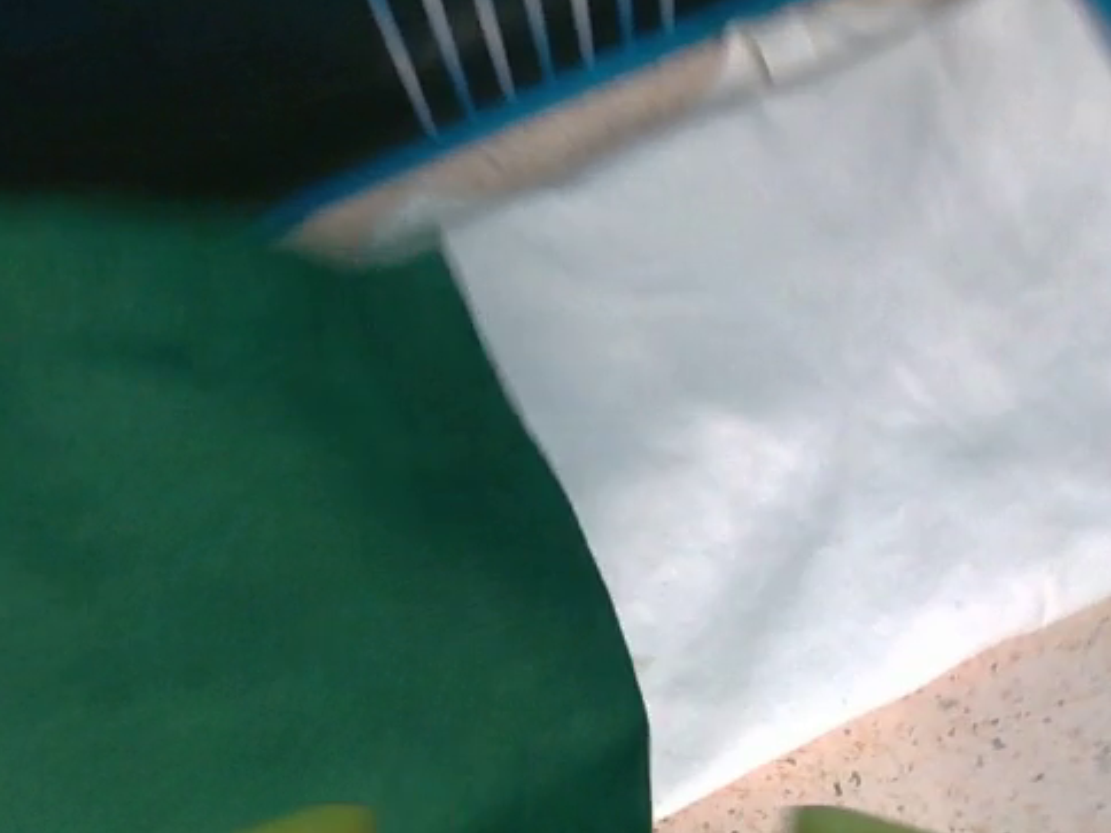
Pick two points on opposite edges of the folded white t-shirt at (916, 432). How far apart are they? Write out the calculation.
True size ≈ 20.8 cm
Opposite edges: (763, 99), (1010, 635)
Apparent size = √((1010 − 763)² + (635 − 99)²) = 590 px
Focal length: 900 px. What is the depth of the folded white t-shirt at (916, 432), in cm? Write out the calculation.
Distance = focal length × true size / apparent size = 900 × 20.8 / 590 = 31.7 cm
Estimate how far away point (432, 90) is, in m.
0.359
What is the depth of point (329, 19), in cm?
31.4
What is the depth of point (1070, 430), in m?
0.283
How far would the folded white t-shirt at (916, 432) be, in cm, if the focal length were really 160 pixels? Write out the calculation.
Distance = focal length × true size / apparent size = 160 × 20.8 / 590 = 5.6 cm
